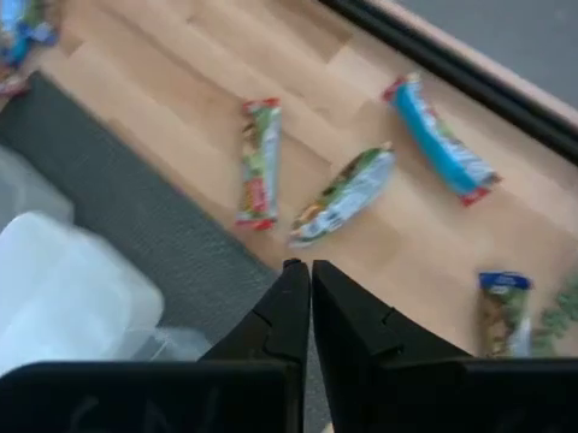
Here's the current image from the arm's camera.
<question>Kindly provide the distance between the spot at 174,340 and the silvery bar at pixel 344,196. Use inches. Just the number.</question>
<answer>8.1</answer>
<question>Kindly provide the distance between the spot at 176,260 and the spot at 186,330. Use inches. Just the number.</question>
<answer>2.6</answer>
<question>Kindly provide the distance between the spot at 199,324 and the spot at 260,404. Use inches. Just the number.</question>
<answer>13.9</answer>
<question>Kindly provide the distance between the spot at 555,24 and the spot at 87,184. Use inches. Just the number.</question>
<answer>56.8</answer>
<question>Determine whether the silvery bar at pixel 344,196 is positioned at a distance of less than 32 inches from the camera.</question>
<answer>Yes</answer>
